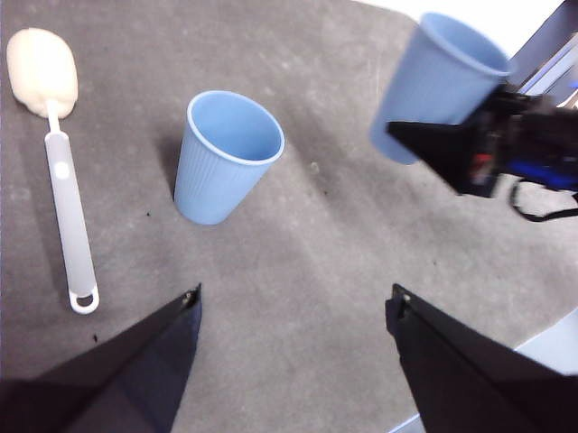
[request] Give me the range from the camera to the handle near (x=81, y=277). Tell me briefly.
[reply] Roughly 30.4cm.
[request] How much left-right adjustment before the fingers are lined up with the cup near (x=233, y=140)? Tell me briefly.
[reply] From here, 5.9cm left.
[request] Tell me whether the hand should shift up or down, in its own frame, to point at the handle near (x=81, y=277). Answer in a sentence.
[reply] The gripper should go down.
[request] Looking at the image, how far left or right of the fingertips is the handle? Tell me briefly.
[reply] Close to 15.8cm left.
